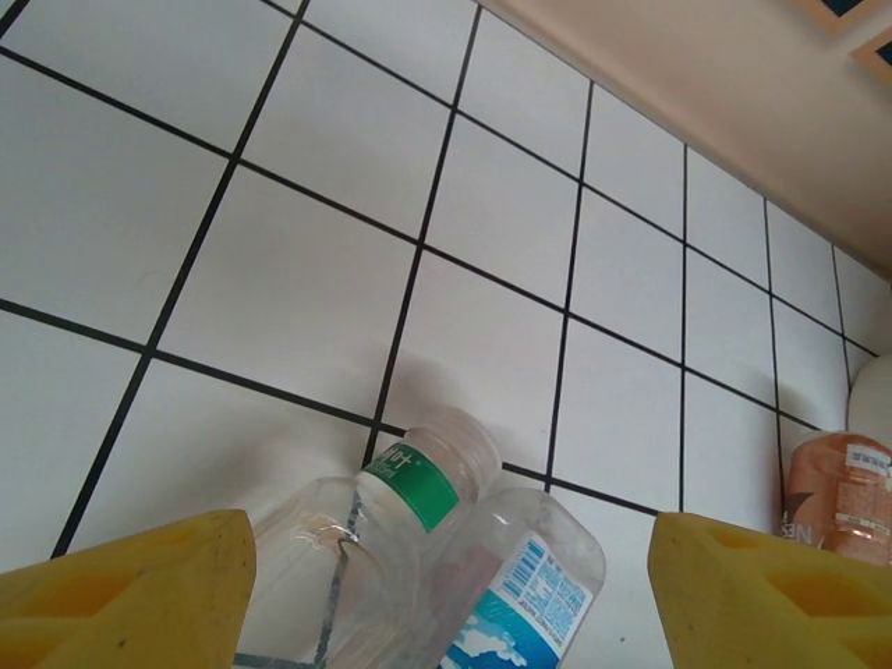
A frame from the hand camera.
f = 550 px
For an arm entering from the right edge of the camera's view, which of the pink bottle at (836, 495) or the blue-labelled bottle at (523, 593) is first in line?
[1] the blue-labelled bottle [2] the pink bottle
2

With one ping from a sonar on the camera, would it pick up the echo off the pink bottle at (836, 495) after the one off the green-banded bottle at (418, 488)?
[1] yes [2] no
1

Suppose a bug flipped the camera feed horizontally. Would the pink bottle at (836, 495) then show up to the right or left of the green-banded bottle at (418, 488)?
[1] right [2] left
2

Advising a photographer using on-camera flash on two matching objects: which risks being overexposed, the pink bottle at (836, 495) or the blue-labelled bottle at (523, 593)?
[1] the blue-labelled bottle [2] the pink bottle
1

